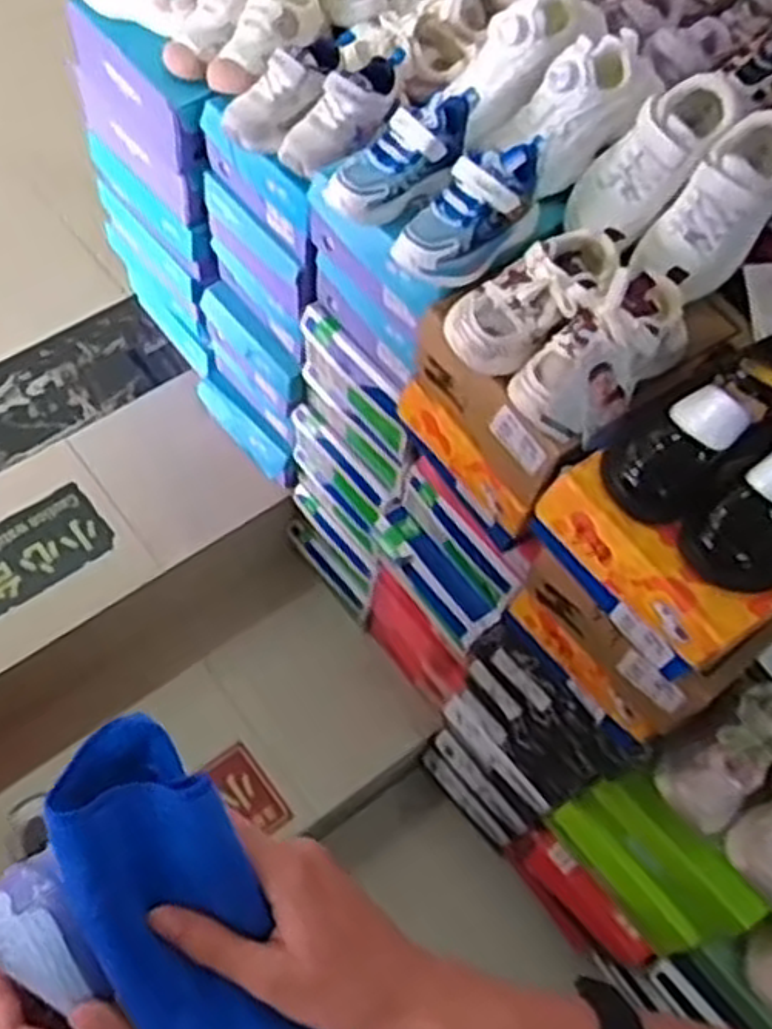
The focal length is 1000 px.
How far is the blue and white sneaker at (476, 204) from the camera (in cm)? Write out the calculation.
Edge pixels: (542, 139), (425, 283)
Physical size across the line of sight ≈ 16.7 cm
Size in pixels = √((542 - 425)² + (283 - 139)²) = 186 px
Distance = focal length × physical size / size in pixels = 1000 × 16.7 / 186 = 89.8 cm
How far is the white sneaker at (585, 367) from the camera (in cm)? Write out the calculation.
Edge pixels: (534, 427), (678, 285)
Physical size across the line of sight ≈ 16.6 cm
Size in pixels = √((678 - 534)² + (427 - 285)²) = 202 px
Distance = focal length × physical size / size in pixels = 1000 × 16.6 / 202 = 82.2 cm
